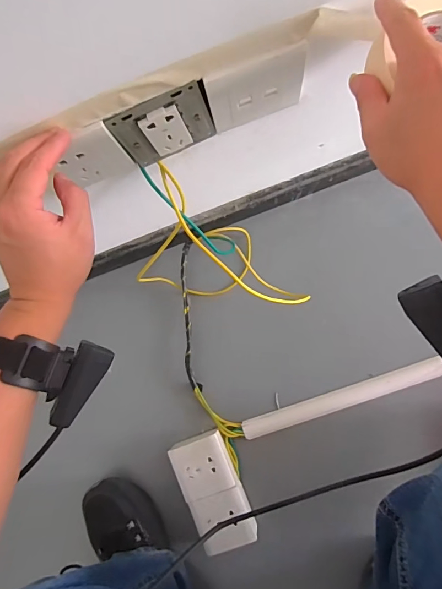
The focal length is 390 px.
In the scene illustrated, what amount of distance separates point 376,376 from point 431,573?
363 millimetres

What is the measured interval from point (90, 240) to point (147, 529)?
541 mm

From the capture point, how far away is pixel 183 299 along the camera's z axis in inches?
26.81

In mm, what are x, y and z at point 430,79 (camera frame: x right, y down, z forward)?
(117, -121, 220)

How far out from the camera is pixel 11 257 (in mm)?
286

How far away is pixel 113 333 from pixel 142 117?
49.4 centimetres

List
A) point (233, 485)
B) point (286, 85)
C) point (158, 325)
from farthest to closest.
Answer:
point (158, 325) → point (233, 485) → point (286, 85)

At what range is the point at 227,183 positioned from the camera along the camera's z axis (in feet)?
2.055

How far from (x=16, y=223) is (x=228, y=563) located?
0.678m

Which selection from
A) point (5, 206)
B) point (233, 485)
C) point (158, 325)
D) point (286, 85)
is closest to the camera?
point (5, 206)

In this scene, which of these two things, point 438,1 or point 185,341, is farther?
point 185,341

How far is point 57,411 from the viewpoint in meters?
0.318

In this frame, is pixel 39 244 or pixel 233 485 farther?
pixel 233 485

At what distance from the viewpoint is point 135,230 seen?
0.624 m

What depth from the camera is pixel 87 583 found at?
0.390m

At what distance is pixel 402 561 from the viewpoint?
33.6cm

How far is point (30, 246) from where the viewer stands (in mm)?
276

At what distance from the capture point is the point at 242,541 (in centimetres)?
62.5

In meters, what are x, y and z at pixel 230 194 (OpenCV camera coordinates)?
(0.015, -0.162, 0.634)

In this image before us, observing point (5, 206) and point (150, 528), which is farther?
point (150, 528)

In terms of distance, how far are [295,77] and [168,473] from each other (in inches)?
23.91

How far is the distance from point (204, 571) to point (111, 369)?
384 millimetres

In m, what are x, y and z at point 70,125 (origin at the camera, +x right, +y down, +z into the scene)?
(-0.121, -0.135, 0.314)
